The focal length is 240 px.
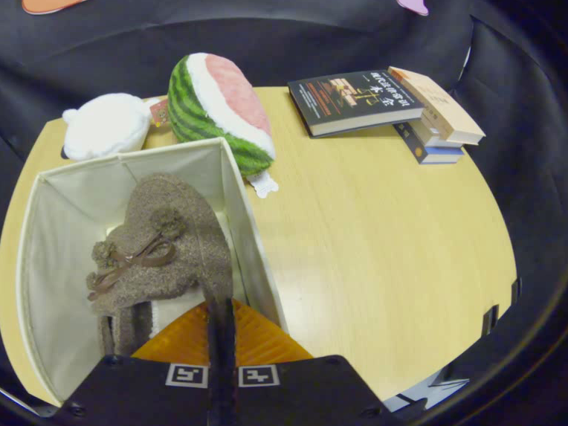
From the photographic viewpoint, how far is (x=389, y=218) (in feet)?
1.224

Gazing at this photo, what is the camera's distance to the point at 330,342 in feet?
0.873

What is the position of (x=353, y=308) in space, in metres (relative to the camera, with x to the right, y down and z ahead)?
(0.101, 0.147, 0.294)

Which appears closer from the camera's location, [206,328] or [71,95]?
[206,328]

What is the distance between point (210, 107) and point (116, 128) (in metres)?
0.149

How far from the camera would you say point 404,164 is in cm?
45.4

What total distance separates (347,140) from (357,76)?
20.1cm

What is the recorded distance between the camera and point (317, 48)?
52.0cm

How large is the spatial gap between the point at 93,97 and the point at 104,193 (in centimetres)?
50.1

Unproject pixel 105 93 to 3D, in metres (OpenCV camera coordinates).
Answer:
(-0.450, -0.364, 0.421)

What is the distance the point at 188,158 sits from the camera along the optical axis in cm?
19.5

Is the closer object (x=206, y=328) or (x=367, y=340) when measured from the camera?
(x=206, y=328)

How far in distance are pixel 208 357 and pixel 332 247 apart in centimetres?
27.2

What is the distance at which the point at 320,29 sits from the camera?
1.505ft

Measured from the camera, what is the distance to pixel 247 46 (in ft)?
1.519

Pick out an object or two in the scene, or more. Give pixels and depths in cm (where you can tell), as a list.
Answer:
- open cream fabric storage box (61, 222): 16.2 cm
- brown fuzzy bow-trimmed shoe (165, 244)

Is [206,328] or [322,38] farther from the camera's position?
[322,38]

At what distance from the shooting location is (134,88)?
45.1 centimetres
